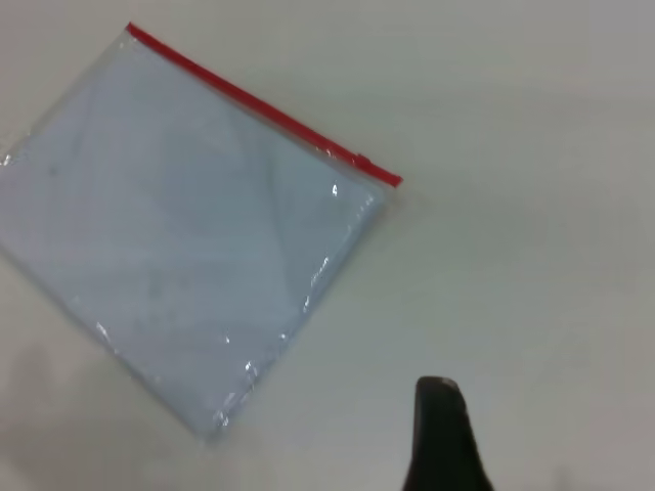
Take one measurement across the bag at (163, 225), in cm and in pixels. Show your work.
Actual size ≈ 23.7 cm
Opposite edges: (88, 332), (255, 96)
Size in the image = √((255 - 88)² + (332 - 96)²) = 289 px
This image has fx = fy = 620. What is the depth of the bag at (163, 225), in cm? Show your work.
Depth = focal length × actual size / size in the image = 620 × 23.7 / 289 = 50.8 cm
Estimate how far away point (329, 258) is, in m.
0.470
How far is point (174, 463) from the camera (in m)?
0.435
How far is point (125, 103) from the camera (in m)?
0.563
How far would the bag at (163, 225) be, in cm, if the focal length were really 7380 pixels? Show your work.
Depth = focal length × actual size / size in the image = 7380 × 23.7 / 289 = 605.2 cm
